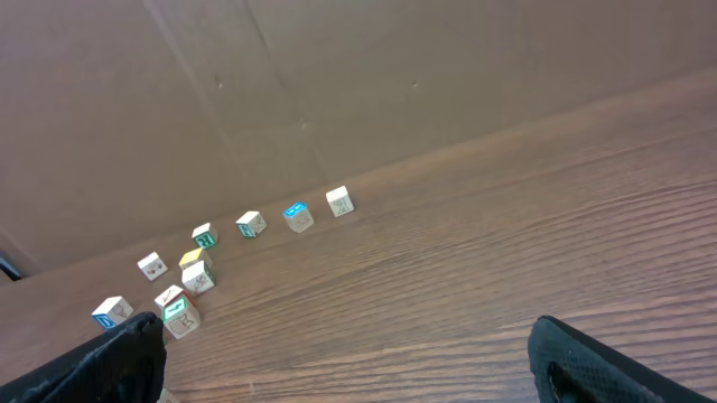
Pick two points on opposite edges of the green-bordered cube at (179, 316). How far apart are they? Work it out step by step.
Real size ≈ 3.8 cm
Endpoints: (170, 304), (190, 330)
Size in the image = √((190 − 170)² + (330 − 304)²) = 33 px
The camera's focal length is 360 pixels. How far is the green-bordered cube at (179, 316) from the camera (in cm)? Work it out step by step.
Depth = focal length × real size / size in the image = 360 × 3.8 / 33 = 41.5 cm
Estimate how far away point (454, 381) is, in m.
0.254
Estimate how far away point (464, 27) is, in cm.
50.3
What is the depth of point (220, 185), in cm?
68.0
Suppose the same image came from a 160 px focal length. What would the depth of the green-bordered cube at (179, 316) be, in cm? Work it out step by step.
Depth = focal length × real size / size in the image = 160 × 3.8 / 33 = 18.4 cm
